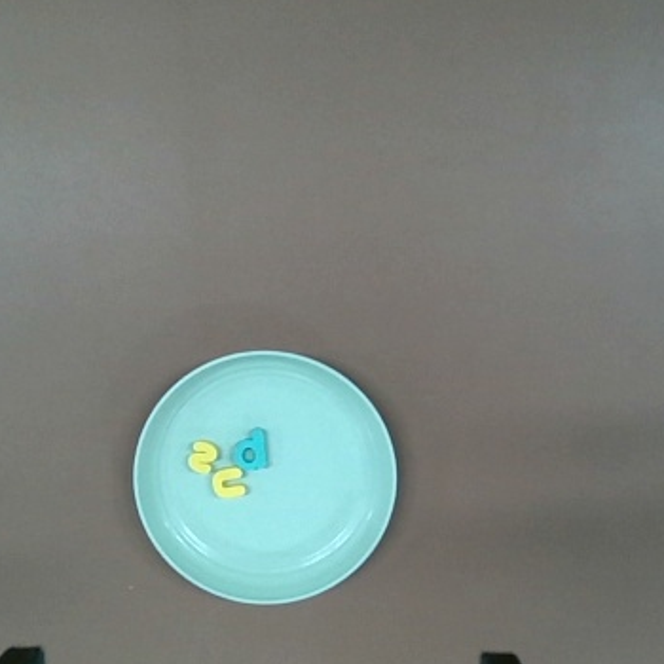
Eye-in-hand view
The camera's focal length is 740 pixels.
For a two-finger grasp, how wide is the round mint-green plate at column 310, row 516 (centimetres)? 19.9
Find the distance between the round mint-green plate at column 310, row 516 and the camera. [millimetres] 582
